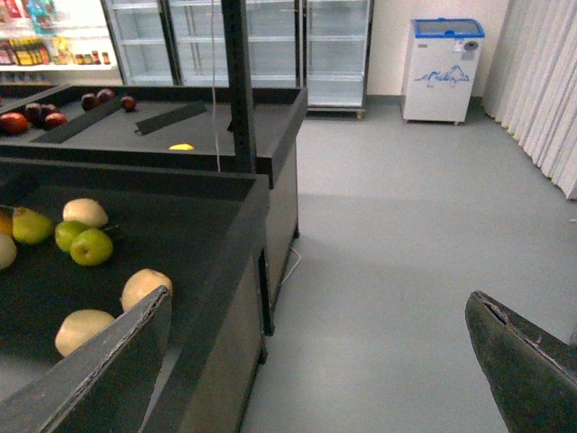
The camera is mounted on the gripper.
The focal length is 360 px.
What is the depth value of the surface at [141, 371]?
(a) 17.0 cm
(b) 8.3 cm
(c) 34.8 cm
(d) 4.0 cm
b
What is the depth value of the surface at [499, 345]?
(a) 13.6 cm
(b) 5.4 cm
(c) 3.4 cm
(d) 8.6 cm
d
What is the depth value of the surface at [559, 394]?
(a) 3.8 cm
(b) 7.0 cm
b
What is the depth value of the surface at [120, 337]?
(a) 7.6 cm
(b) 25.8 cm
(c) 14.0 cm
a
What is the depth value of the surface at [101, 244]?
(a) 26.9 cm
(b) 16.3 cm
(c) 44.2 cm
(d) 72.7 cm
d
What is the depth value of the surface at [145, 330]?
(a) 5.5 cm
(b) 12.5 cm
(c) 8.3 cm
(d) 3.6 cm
c
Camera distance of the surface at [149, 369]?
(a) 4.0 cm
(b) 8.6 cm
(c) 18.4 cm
b
